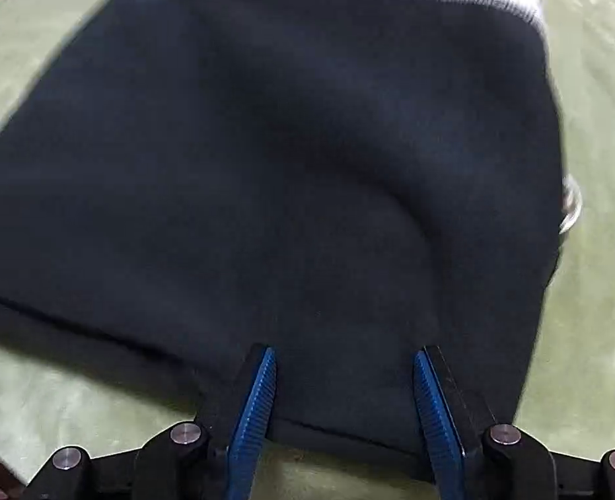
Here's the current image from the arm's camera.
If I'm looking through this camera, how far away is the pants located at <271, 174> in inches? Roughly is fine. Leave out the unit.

6

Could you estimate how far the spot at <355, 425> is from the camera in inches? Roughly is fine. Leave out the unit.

4

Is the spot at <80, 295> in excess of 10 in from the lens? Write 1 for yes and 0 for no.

0

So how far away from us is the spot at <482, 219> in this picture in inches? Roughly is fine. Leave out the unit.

5

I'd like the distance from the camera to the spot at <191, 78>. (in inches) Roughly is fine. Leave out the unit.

7

